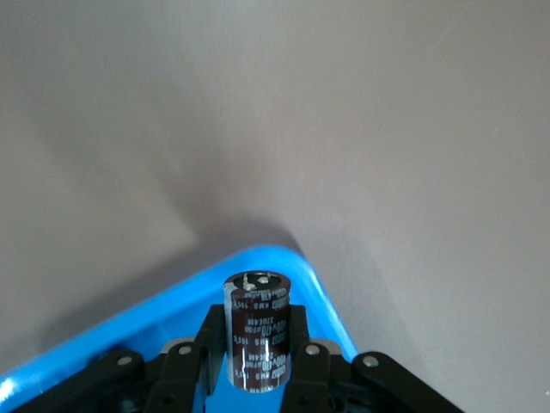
Q1. I'd like to know the distance between pixel 446,117 and the electrolytic capacitor at 257,330. A rough figure will do. Answer in a sentence.
A1. Measured point to point, pixel 446,117 and the electrolytic capacitor at 257,330 are 0.20 m apart.

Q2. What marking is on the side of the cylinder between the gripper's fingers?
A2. Rows of white printed text

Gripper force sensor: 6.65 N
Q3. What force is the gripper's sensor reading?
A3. 6.65 N

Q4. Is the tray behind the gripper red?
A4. No, the tray is blue.

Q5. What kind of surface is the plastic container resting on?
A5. A plain, smooth grey surface

